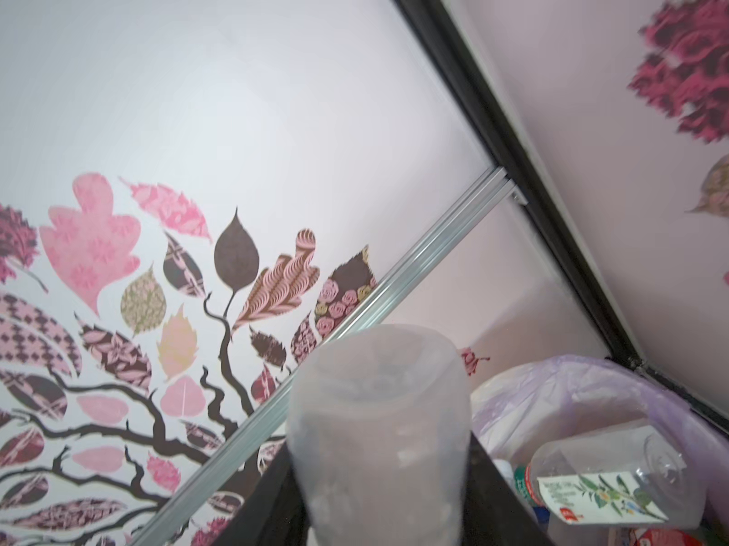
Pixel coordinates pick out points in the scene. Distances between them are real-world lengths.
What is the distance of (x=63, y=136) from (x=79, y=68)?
0.204ft

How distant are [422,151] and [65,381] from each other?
1.677ft

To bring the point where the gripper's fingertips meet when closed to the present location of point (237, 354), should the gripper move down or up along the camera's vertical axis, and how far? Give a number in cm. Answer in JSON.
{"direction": "down", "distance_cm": 5.7}

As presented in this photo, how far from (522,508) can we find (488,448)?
380 mm

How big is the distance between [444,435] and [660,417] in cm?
29.9

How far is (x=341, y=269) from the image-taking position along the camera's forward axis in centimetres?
41.6

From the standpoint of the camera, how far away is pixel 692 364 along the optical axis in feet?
1.321

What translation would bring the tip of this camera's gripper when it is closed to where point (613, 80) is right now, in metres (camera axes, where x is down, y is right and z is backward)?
(-0.175, 0.175, -0.108)

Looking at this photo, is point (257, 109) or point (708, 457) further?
point (257, 109)

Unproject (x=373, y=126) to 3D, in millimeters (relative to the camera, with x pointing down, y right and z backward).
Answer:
(-161, 12, -351)

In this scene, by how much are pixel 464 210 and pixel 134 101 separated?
36.6cm

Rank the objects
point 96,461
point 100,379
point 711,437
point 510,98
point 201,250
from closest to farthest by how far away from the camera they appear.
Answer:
point 711,437, point 510,98, point 201,250, point 100,379, point 96,461

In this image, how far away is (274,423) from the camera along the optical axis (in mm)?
449

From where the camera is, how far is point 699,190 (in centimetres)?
21.0

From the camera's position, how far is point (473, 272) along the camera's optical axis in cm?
46.8

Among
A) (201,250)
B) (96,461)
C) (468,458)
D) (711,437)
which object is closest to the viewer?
(468,458)

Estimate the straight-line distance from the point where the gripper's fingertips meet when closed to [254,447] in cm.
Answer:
42.9

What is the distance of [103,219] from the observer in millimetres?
337

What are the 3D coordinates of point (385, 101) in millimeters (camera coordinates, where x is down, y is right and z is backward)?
(-185, 24, -343)

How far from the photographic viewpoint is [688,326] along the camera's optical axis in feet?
1.142

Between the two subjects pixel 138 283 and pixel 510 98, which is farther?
pixel 138 283

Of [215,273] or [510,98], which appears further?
[215,273]

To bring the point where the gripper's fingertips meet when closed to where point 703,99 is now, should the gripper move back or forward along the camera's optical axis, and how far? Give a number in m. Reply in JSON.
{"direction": "forward", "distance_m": 0.070}

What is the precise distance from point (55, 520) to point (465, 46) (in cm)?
79.3

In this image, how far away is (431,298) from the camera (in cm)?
46.9

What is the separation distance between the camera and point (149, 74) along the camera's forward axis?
29.6 centimetres

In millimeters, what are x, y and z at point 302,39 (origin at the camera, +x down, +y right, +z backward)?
(-223, -62, -306)
